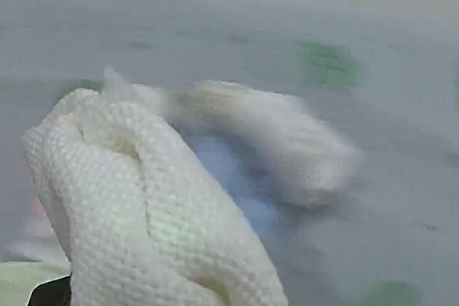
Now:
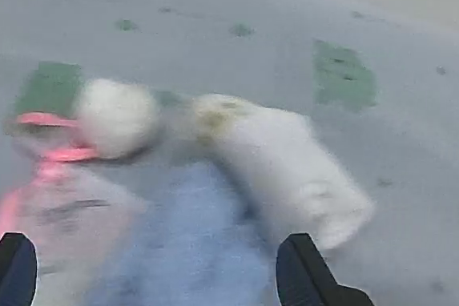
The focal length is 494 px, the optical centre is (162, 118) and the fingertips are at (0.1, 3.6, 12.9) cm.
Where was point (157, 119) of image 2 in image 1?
[174, 113]
